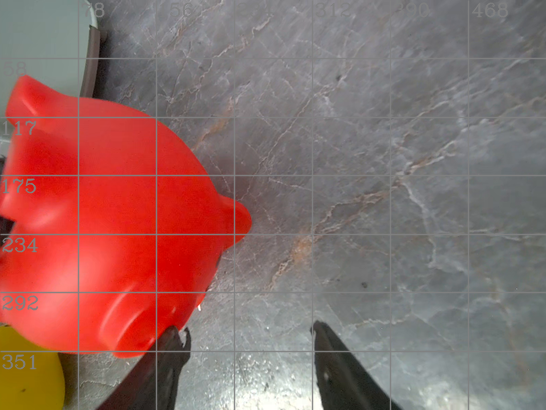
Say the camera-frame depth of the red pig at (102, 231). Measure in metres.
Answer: 0.069
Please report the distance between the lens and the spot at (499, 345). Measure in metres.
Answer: 0.111
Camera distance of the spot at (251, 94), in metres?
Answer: 0.156
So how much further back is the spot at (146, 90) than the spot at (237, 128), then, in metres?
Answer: 0.031
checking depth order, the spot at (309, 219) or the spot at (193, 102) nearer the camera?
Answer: spot at (309, 219)
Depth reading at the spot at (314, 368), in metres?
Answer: 0.134
